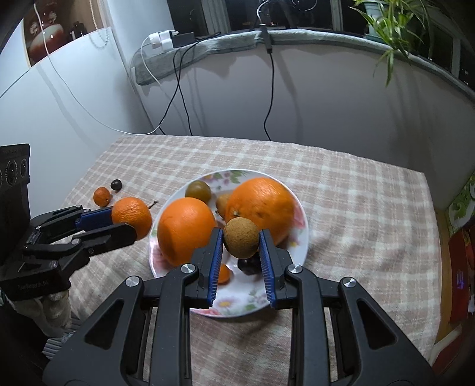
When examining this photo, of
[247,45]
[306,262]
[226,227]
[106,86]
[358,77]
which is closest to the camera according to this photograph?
[226,227]

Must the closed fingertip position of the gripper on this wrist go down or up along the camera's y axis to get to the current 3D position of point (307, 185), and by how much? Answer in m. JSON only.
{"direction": "up", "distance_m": 0.039}

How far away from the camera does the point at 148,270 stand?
0.647 ft

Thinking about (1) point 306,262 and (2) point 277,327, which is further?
(1) point 306,262

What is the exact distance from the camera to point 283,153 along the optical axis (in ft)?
0.967

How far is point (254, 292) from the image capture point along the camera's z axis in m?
0.147

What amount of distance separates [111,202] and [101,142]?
293 mm

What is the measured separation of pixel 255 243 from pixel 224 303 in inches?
3.16

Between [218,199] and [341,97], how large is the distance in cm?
34.4

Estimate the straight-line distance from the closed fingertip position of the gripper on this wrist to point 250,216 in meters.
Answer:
0.030

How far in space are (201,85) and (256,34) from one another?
0.692 feet

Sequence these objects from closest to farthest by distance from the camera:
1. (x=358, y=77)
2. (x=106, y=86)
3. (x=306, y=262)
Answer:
(x=306, y=262), (x=358, y=77), (x=106, y=86)

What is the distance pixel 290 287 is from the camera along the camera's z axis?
2.76 inches

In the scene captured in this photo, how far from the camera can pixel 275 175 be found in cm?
26.7

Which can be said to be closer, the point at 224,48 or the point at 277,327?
the point at 277,327

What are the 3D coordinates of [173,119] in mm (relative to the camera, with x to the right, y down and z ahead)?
(-224, -232, 567)

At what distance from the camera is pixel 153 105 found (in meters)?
0.549

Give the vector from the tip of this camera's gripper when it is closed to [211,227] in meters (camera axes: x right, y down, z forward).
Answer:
(-0.028, 0.002, 0.044)

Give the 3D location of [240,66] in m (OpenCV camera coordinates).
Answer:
(0.004, -0.281, 0.357)

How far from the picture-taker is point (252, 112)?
0.448 meters

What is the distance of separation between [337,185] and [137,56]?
0.686m

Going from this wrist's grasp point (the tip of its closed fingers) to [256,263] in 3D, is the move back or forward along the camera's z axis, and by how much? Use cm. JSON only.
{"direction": "forward", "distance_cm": 4.7}

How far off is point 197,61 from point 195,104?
145mm

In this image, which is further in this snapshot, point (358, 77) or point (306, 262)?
point (358, 77)

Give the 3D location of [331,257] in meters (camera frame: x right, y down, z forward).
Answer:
(0.102, 0.078, 0.173)

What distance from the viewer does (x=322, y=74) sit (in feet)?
0.994

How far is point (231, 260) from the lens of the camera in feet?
0.629
